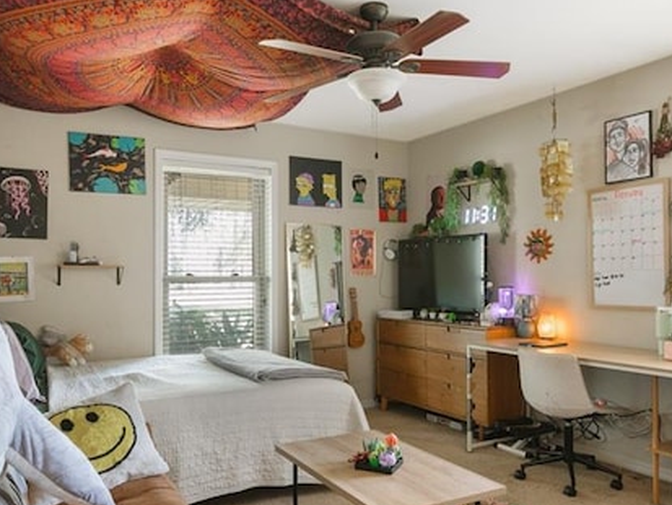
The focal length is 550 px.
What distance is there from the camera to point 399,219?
219 inches

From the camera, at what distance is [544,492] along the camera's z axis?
314 centimetres

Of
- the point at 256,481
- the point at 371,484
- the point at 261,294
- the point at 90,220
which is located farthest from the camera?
the point at 261,294

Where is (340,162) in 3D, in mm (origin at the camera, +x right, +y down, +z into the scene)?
(42, -849, 5255)

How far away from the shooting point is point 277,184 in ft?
16.0

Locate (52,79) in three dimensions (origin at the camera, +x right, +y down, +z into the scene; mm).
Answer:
(-1647, -1003, 3203)

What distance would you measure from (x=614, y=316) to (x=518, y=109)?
1.78 metres

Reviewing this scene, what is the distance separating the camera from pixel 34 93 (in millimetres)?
3528

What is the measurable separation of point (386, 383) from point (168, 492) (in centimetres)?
331

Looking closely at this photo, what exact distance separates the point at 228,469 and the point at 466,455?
1.75 meters

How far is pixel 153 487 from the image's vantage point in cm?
206

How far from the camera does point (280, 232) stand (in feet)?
16.0

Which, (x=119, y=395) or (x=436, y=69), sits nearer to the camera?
(x=119, y=395)

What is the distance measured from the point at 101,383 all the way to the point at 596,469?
3.13 metres

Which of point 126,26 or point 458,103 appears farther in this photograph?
point 458,103

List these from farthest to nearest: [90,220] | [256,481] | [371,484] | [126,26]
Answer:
[90,220], [256,481], [126,26], [371,484]

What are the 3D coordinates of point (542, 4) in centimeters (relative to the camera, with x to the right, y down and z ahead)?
(102, -123, 281)

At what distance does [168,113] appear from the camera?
4.14 meters

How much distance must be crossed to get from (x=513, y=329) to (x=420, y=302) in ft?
3.38

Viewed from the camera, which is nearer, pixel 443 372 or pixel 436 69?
pixel 436 69

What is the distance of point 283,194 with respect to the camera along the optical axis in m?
4.93

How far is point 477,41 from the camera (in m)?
3.23

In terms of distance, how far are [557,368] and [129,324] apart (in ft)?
10.1
